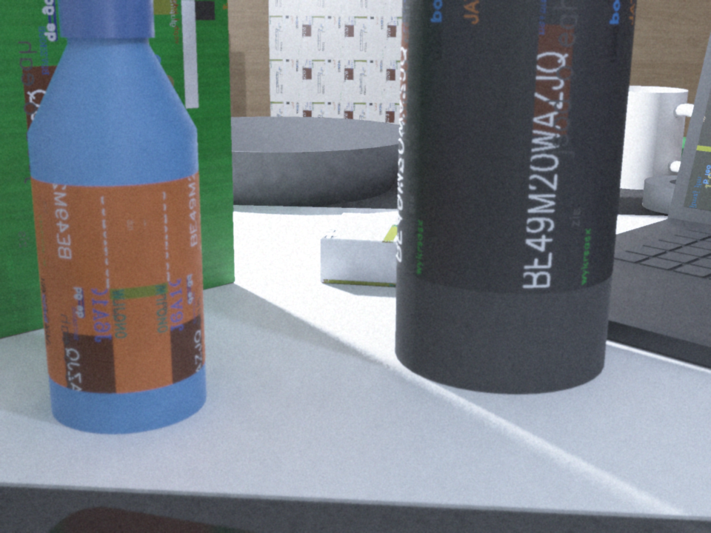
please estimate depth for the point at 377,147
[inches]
about 26.6 in
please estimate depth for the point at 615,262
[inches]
about 19.0 in
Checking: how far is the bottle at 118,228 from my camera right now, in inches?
about 11.3 in
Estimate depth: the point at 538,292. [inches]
about 13.0 in
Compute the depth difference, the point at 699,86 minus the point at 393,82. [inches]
about -49.2 in
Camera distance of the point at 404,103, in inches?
about 13.6 in
